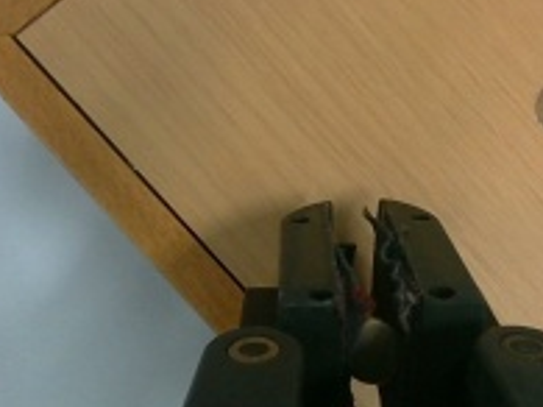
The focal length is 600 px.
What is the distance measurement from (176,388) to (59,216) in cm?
5.3

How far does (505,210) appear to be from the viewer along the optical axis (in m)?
0.124

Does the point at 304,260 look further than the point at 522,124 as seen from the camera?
No

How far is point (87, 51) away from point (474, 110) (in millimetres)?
88

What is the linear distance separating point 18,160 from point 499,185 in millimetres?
114

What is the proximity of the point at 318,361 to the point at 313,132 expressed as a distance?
67 mm

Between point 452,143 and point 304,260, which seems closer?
point 304,260

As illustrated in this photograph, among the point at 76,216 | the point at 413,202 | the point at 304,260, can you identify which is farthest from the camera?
the point at 76,216

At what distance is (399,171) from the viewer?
12.4 centimetres

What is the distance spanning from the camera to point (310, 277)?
0.084 m

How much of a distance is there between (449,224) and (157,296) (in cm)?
7.4

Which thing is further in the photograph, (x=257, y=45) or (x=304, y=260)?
(x=257, y=45)

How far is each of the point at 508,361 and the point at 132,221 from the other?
0.293 ft

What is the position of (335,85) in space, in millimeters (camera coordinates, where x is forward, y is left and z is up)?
(137, -15, 26)

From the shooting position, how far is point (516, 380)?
0.064m

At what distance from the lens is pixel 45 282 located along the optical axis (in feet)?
0.500

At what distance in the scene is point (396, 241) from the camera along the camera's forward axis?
0.094 meters

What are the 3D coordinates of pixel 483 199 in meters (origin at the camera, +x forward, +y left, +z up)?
(0.124, -0.044, 0.001)

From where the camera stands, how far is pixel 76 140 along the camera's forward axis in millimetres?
135

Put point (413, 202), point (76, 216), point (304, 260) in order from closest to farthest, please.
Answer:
point (304, 260)
point (413, 202)
point (76, 216)

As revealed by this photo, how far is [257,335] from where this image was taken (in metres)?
0.074

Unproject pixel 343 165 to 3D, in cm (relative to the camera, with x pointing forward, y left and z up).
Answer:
(12.6, -1.5, 0.8)

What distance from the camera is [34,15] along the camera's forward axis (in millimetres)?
137
